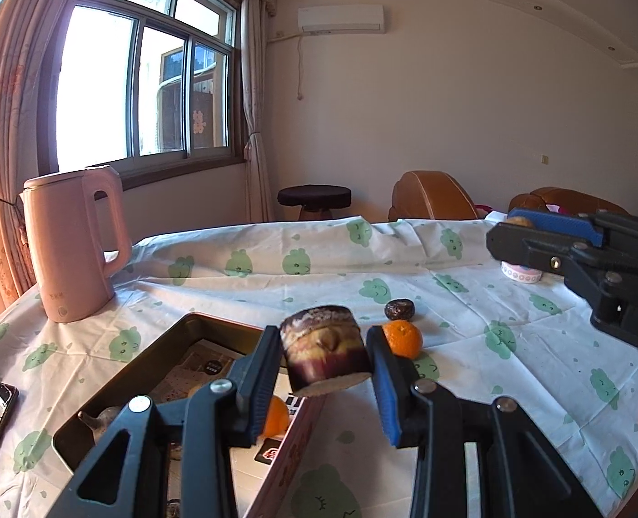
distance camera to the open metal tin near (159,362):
0.216 meters
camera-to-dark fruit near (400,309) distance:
0.311 meters
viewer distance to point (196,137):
1.757 meters
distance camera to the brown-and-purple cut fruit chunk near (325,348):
0.095 meters
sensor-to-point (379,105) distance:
2.185 meters
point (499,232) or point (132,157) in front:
point (499,232)
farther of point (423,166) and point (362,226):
point (423,166)
